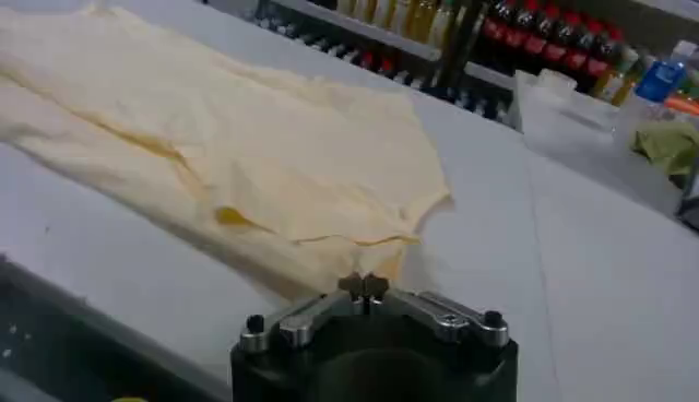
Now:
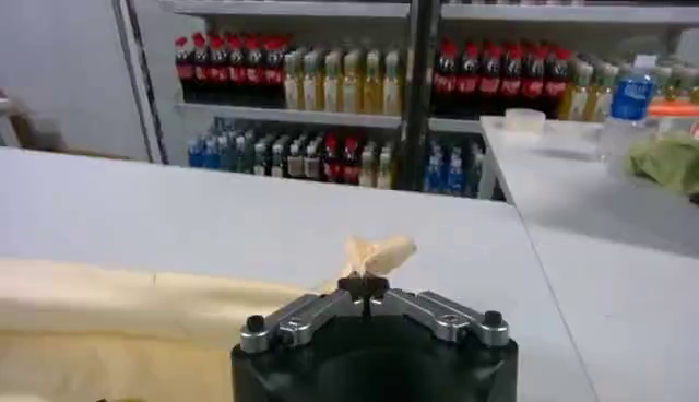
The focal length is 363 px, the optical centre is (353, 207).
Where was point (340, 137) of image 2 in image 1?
[377, 56]
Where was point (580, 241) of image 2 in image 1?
[568, 174]
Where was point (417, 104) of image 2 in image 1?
[461, 44]
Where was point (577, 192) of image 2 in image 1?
[579, 146]
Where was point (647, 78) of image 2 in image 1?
[680, 65]
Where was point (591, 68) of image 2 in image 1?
[636, 55]
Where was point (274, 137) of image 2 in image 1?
[314, 38]
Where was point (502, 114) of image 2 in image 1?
[538, 73]
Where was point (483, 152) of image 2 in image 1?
[506, 110]
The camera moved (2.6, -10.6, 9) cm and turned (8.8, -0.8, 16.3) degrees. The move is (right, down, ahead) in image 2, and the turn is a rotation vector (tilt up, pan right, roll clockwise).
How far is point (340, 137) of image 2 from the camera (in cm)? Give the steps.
Match in image 1: (377, 56)
Lens distortion: small
Without the rotation = (377, 56) rotated by (-8.8, 0.8, -16.3) degrees = (347, 116)
Disparity in y = 116 − 137 = -21 px
Pixels from centre = 116 − 207 = -91 px
Depth = (focal length × move down − pixels from centre × move ahead) / disparity = (363 × (-10.6) − (-91) × 9) / (-21) = (-3847.8 − (-819)) / (-21) = -3028.8 / (-21) = 144.2 cm
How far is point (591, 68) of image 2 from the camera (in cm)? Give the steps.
Match in image 1: (636, 55)
Lens distortion: small
Without the rotation = (636, 55) rotated by (-8.8, 0.8, -16.3) degrees = (582, 47)
Disparity in y = 47 − 68 = -21 px
Pixels from centre = 47 − 207 = -160 px
Depth = (focal length × move down − pixels from centre × move ahead) / disparity = (363 × (-10.6) − (-160) × 9) / (-21) = (-3847.8 − (-1440)) / (-21) = -2407.8 / (-21) = 114.7 cm
